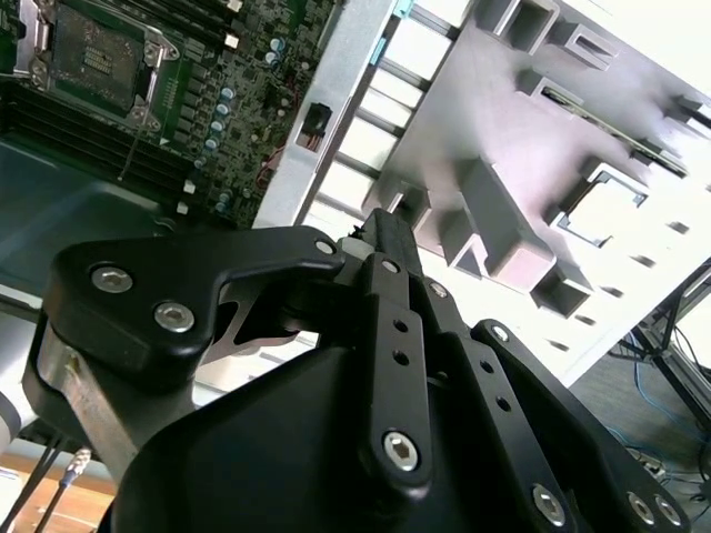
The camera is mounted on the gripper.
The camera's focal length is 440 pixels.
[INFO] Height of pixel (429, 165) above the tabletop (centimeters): 0.0
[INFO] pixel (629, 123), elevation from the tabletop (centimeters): 0.0
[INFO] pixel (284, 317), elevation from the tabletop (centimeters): 26.3
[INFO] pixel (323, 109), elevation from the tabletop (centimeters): 16.6
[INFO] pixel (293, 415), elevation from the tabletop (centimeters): 30.3
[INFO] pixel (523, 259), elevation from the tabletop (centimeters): 14.3
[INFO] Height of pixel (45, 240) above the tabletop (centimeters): 11.6
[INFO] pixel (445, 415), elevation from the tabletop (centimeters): 29.3
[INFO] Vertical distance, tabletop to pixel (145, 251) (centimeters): 27.8
